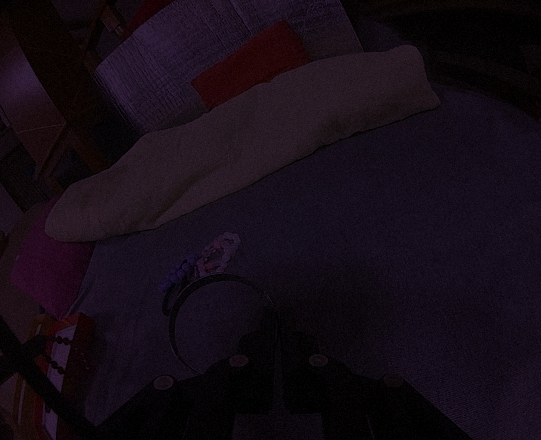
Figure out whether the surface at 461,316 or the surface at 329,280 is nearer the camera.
surface at 461,316
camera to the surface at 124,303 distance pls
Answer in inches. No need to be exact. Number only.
11
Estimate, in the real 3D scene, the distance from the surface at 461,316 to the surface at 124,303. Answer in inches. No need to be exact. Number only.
15
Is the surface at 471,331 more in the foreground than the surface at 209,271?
Yes.
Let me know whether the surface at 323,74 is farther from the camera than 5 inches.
Yes.
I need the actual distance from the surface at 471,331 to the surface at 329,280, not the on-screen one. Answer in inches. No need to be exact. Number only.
4
